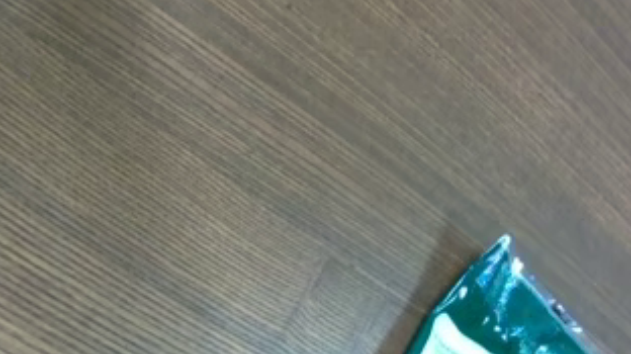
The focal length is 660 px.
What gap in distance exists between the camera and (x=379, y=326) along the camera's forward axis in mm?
299

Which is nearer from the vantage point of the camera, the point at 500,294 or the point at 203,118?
the point at 203,118

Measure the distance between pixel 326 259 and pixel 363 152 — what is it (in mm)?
49

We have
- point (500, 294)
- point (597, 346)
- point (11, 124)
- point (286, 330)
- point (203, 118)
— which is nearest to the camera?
point (11, 124)

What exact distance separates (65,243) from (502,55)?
9.01 inches

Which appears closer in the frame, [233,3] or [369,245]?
[233,3]

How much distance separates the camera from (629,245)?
396mm

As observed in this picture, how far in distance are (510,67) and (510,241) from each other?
0.279 feet

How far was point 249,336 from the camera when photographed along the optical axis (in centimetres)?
26.2

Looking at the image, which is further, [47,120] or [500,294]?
[500,294]

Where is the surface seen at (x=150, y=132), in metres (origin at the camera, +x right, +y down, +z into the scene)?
(-0.061, -0.017, 0.239)

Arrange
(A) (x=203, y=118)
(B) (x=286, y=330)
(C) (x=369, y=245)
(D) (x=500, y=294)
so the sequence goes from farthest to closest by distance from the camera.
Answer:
(D) (x=500, y=294), (C) (x=369, y=245), (B) (x=286, y=330), (A) (x=203, y=118)

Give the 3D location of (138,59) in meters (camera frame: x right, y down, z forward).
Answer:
(-0.065, -0.043, 0.237)

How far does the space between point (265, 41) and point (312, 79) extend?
2.6 centimetres

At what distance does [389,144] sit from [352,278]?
6.1 cm

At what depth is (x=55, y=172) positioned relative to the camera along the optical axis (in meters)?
0.22

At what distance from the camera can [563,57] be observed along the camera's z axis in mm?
365

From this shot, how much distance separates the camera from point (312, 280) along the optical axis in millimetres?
279

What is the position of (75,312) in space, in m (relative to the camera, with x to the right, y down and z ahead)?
(-0.085, 0.048, 0.222)

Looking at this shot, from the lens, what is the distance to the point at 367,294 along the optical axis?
295 mm

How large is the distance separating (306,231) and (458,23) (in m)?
0.13

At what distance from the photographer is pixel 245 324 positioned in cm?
26.1

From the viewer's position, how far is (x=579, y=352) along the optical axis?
0.36m
